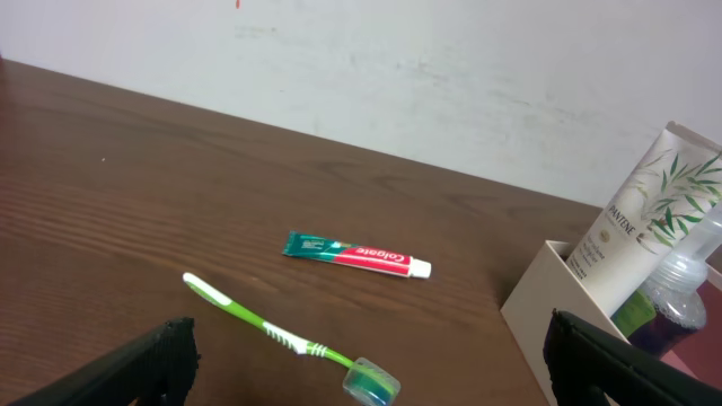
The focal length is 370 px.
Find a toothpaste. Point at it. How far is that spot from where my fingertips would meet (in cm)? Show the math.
Where the fingertips would meet: pixel (360, 333), depth ~ 9.5 cm
Toothpaste: pixel (311, 247), depth ~ 36.2 cm
Forward = object depth - fingertip depth = 36.2 - 9.5 = 26.7 cm
Right of the fingertips ~ -5.0 cm
Down from the fingertips ~ 0.9 cm
Distance = sqrt(forward**2 + right**2 + down**2) = sqrt(26.7**2 + (-5.0)**2 + 0.9**2) = 27.2 cm
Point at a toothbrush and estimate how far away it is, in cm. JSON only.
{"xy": [372, 385], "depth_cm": 25.2}
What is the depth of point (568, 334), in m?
0.09
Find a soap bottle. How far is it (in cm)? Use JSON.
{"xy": [660, 315], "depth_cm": 26.0}
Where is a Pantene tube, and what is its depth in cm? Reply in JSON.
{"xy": [662, 201], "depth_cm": 23.8}
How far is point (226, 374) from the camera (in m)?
0.25
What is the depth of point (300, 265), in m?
0.35
